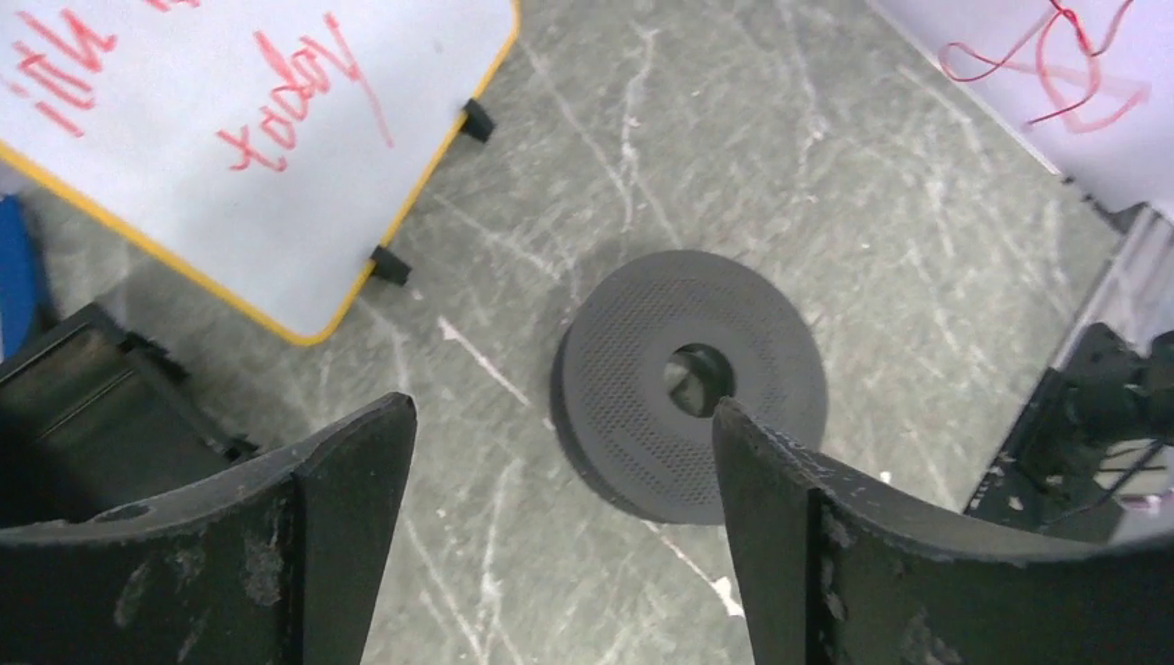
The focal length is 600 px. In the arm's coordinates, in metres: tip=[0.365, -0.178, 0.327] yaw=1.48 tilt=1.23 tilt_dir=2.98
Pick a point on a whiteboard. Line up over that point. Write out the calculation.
Whiteboard: at (242, 125)
Going straight down, the gripper lands at: (493, 498)
Gap right in the picture ≈ -0.165 m
Gap up in the picture ≈ 0.194 m
Picture right, in the arm's axes = (cos(yaw), sin(yaw)) = (cos(1.48), sin(1.48)) = (0.091, 0.996)
Picture up, in the arm's axes = (-sin(yaw), cos(yaw)) = (-0.996, 0.091)
Move = gap right * picture right + gap up * picture up = -0.165 * (0.091, 0.996) + 0.194 * (-0.996, 0.091) = (-0.208, -0.147) m
New position = tip + move = (0.365, -0.178) + (-0.208, -0.147) = (0.157, -0.325) m
Distance to move = sqrt((-0.208)^2 + (-0.147)^2) = 0.255 m
Already lined up (within 0.02 m)? 0.255 >= 0.02, so no
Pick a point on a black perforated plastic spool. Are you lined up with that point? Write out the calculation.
Black perforated plastic spool: at (683, 298)
Going straight down, the gripper lands at: (493, 498)
Gap right in the picture ≈ 0.126 m
Gap up in the picture ≈ 0.141 m
Picture right, in the arm's axes = (cos(yaw), sin(yaw)) = (cos(1.48), sin(1.48)) = (0.091, 0.996)
Picture up, in the arm's axes = (-sin(yaw), cos(yaw)) = (-0.996, 0.091)
Move = gap right * picture right + gap up * picture up = 0.126 * (0.091, 0.996) + 0.141 * (-0.996, 0.091) = (-0.129, 0.138) m
New position = tip + move = (0.365, -0.178) + (-0.129, 0.138) = (0.236, -0.040) m
Distance to move = sqrt((-0.129)^2 + 0.138^2) = 0.189 m
Lined up (within 0.02 m)? 0.189 >= 0.02, so no
